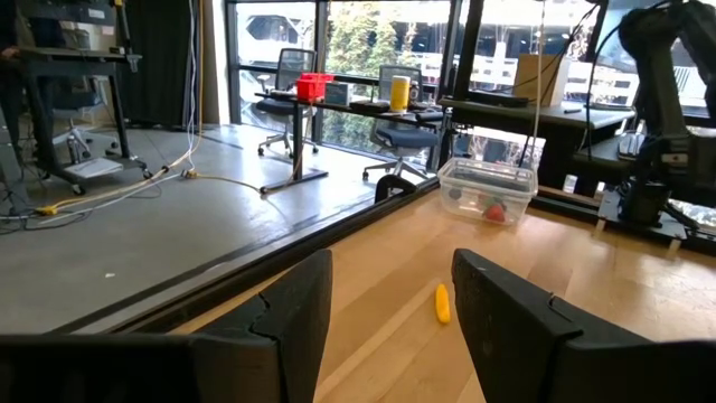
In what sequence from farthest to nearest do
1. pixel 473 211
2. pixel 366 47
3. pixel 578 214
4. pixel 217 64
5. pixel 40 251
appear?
1. pixel 217 64
2. pixel 366 47
3. pixel 40 251
4. pixel 578 214
5. pixel 473 211

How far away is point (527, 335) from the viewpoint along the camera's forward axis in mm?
66

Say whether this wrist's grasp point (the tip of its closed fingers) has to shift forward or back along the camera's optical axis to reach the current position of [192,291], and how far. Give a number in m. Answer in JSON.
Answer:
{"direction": "forward", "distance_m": 0.249}

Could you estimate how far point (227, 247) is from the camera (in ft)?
7.01

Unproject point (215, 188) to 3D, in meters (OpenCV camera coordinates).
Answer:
(-1.202, -0.139, 2.973)

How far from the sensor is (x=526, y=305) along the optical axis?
0.229ft

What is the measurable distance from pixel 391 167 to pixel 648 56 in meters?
3.00

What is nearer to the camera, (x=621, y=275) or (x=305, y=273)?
(x=305, y=273)

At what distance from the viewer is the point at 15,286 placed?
1632 mm

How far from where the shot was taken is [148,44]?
4185 millimetres

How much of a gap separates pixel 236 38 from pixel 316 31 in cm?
141.2

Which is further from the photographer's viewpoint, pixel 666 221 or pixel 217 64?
pixel 217 64

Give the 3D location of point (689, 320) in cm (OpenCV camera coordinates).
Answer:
(38.3, 13.4, 41.8)

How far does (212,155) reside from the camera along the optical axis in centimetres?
377.4

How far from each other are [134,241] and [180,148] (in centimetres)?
210.6

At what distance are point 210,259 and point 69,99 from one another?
2352mm

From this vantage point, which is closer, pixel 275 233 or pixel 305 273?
pixel 305 273

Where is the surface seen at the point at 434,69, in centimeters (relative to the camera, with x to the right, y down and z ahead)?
(68.8, -127.3, 339.4)

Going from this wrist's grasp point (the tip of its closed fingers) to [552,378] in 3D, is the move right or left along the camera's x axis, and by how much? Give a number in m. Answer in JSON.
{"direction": "right", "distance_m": 0.021}

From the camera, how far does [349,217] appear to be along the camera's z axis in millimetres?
559

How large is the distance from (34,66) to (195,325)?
3154 millimetres

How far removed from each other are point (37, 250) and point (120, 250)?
403 mm

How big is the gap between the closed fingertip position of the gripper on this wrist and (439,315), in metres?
0.30

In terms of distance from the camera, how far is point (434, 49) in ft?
11.01

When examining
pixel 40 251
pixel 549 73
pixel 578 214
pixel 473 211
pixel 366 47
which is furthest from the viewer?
pixel 366 47

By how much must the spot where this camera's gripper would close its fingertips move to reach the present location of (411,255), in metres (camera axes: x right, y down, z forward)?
(0.059, 0.051, 0.395)

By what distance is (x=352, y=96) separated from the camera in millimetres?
2478
